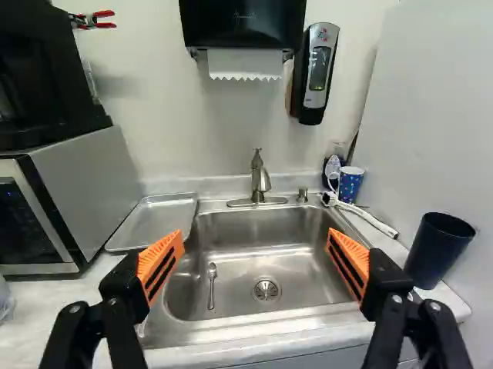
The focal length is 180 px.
If the faucet is to end up where the dark cup at pixel x=444, y=234 is now, must it go left or right in the camera view? Right
Dragging both straight at the camera, does the dark cup at pixel x=444, y=234 reach it before the faucet? Yes
To drag the faucet away from the blue dotted cup at pixel x=351, y=174, should I pull it leftward in the picture? Yes
For which would a laser rangefinder at the camera measure a shorter light flight time: the faucet or the dark cup at pixel x=444, y=234? The dark cup
Is the blue dotted cup at pixel x=351, y=174 closer to the image's right edge than to its left edge? Yes
